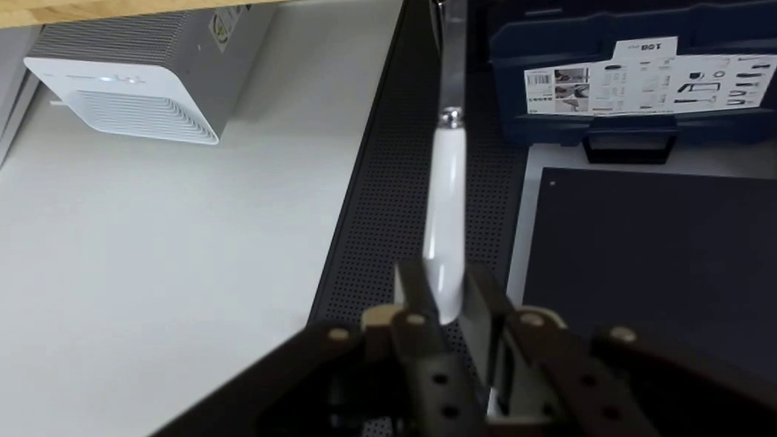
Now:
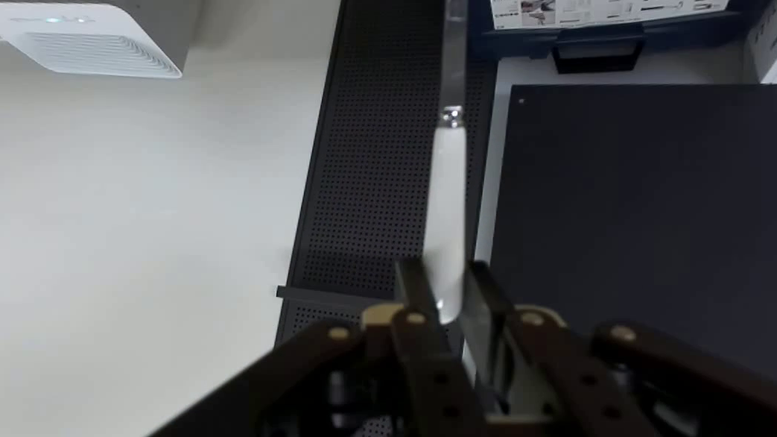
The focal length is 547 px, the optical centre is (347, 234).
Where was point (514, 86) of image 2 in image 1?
[545, 169]
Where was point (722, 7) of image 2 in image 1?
[756, 104]
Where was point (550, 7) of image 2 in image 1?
[583, 94]
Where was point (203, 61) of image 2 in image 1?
[242, 132]
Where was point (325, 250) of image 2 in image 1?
[342, 319]
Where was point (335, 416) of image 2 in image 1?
on the gripper
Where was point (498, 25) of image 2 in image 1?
[531, 109]
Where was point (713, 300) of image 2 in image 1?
hidden
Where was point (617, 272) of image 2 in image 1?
hidden
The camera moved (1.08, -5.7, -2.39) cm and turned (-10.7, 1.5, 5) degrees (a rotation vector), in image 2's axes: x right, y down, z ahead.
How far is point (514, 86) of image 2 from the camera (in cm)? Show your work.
Same point in image 1: (545, 169)
Lens distortion: small
With the camera's turn undone = (545, 169) rotated by (10.7, -1.5, -5) degrees = (526, 46)
Disparity in y = 46 - 86 = -40 px
Pixels from centre = 46 - 234 = -188 px
Depth = (focal length · move down - pixels from centre · move ahead) / disparity = (547 · (-5.7) - (-188) · (-2.39)) / (-40) = (-3117.9 - 449.32) / (-40) = -3567.22 / (-40) = 89.2 cm
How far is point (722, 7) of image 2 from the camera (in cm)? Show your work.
Same point in image 1: (756, 104)
Lens distortion: small
With the camera's turn undone = (756, 104) rotated by (10.7, -1.5, -5) degrees = (744, -44)
Disparity in y = -44 - 7 = -51 px
Pixels from centre = -44 - 234 = -278 px
Depth = (focal length · move down - pixels from centre · move ahead) / disparity = (547 · (-5.7) - (-278) · (-2.39)) / (-51) = (-3117.9 - 664.42) / (-51) = -3782.32 / (-51) = 74.2 cm
